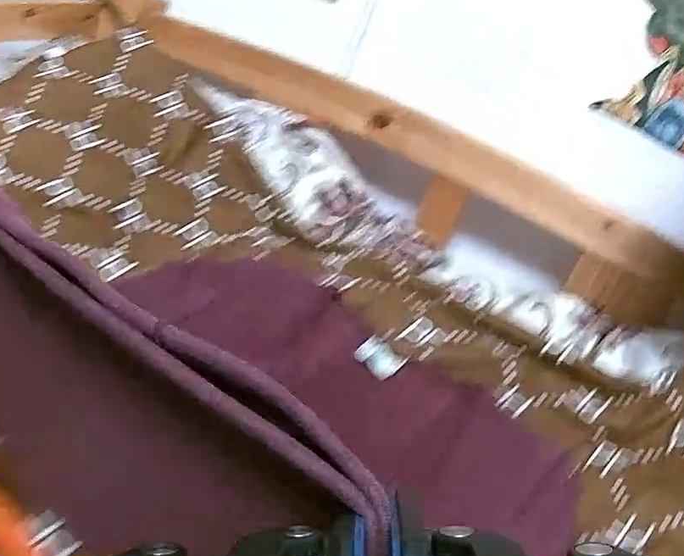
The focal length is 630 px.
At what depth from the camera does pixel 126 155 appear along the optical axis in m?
0.612

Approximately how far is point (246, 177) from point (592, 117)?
0.399m

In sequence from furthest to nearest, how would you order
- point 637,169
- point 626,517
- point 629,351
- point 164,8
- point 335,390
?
point 164,8
point 637,169
point 629,351
point 335,390
point 626,517

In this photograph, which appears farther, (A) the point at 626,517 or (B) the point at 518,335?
(B) the point at 518,335

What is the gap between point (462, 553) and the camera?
3.58 inches

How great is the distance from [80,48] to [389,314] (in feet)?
1.456

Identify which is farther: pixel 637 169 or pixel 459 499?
pixel 637 169

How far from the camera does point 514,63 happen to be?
702mm

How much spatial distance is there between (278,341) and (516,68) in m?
0.436

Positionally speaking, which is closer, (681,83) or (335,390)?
(335,390)

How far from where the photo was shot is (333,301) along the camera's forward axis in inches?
21.98

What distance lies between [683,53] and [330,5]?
438mm

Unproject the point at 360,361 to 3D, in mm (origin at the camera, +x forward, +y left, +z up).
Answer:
(519, -15, -69)

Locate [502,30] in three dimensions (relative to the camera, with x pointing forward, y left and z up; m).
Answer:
(0.698, -0.185, 0.299)

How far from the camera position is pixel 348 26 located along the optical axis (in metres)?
0.774

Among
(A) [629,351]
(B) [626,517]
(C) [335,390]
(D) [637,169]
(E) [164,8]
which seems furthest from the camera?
(E) [164,8]

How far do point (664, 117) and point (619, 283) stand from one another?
0.204m

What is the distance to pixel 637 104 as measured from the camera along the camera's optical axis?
65.3 centimetres

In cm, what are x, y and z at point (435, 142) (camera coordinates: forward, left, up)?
(70.5, -10.4, 15.5)

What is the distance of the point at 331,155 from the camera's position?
0.752 m

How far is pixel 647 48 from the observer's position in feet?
2.067

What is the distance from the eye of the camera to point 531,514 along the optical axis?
1.334 feet

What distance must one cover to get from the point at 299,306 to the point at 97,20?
0.567 meters
